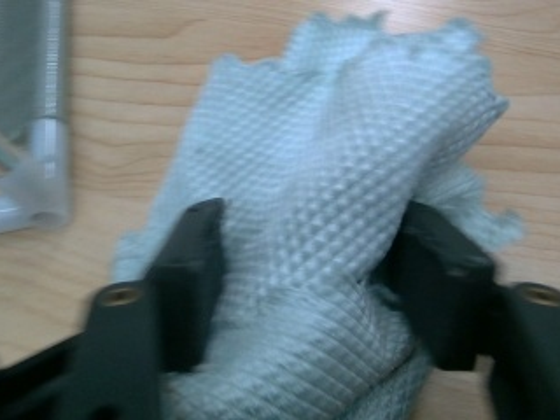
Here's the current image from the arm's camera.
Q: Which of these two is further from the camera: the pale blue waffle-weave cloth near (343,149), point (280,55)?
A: Point (280,55), it's more distant.
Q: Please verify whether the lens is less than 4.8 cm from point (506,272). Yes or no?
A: No
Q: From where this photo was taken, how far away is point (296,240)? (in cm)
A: I'd estimate 8.4 cm.
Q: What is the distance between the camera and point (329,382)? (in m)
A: Maybe 0.073 m.
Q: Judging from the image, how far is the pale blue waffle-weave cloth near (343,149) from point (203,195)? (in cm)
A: Just about 3.8 cm.
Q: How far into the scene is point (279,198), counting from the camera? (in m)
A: Point (279,198) sits about 0.093 m away.
